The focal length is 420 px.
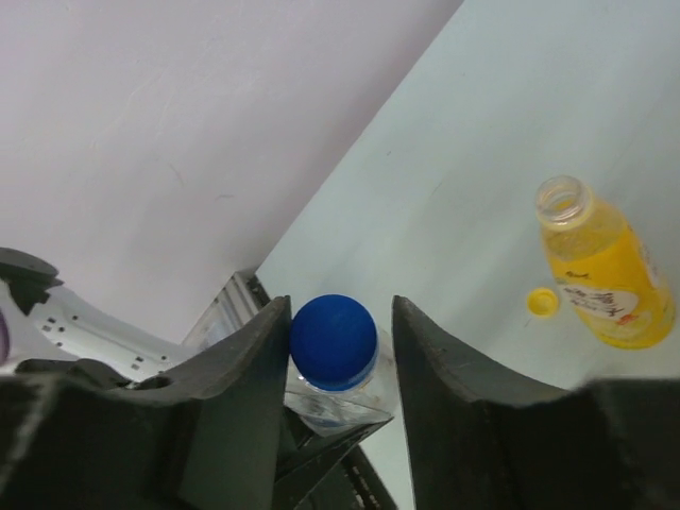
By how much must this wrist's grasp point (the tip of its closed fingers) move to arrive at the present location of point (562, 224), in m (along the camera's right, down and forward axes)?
(0.126, -0.036, 0.086)

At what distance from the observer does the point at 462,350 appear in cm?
9.5

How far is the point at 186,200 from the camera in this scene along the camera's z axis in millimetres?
743

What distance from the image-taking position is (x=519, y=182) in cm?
50.9

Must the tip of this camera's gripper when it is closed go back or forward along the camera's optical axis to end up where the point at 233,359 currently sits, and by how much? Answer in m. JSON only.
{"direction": "back", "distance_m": 0.061}

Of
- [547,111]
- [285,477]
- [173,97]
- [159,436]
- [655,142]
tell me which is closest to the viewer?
[159,436]

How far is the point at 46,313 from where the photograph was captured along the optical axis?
45.5cm

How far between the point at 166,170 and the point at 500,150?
53.3 centimetres

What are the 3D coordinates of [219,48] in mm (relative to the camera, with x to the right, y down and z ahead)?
(-198, -332, 653)

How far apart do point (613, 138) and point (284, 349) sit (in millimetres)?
482

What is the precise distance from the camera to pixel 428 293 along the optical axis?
52.8 centimetres

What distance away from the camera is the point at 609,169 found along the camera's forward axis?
1.449 feet

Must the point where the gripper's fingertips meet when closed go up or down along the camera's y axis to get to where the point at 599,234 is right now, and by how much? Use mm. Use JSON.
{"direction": "up", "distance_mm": 31}

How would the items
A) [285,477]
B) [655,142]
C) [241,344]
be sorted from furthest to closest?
[655,142], [285,477], [241,344]

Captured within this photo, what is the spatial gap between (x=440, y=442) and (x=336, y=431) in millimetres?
234

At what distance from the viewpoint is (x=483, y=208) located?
0.526m

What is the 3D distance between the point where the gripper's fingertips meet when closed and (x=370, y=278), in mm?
458

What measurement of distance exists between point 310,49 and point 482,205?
1.382ft

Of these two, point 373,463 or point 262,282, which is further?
point 262,282

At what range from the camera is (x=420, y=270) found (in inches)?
21.73

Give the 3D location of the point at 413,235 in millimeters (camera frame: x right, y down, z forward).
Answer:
(97, -31, 585)

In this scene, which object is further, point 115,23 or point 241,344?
point 115,23

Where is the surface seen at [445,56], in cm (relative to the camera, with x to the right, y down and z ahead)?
(17.4, -34.7, 71.2)

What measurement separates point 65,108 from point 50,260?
0.831 ft

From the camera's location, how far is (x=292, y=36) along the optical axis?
2.277ft

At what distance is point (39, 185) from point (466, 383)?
751 mm
